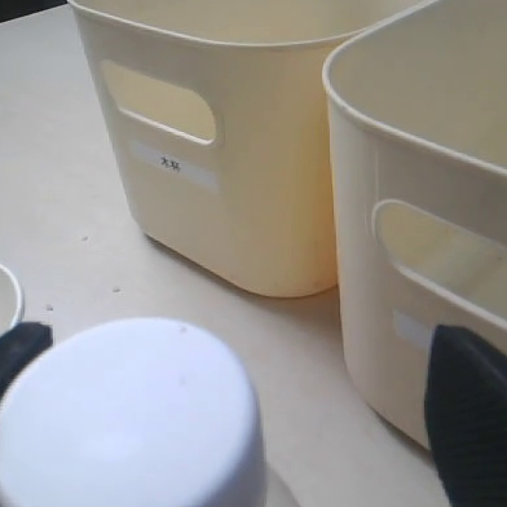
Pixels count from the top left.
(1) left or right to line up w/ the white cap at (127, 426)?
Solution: Left.
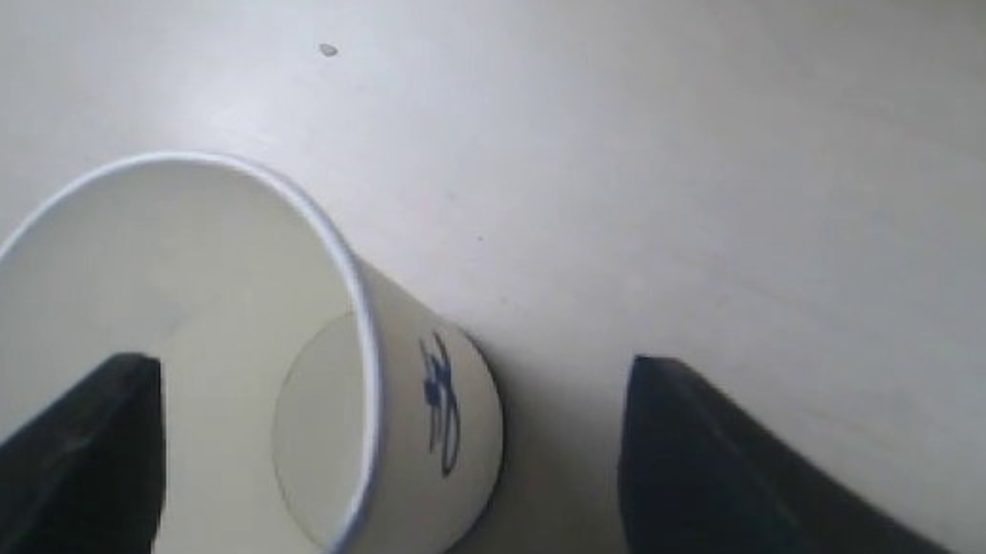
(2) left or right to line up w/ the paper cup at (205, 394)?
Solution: Left.
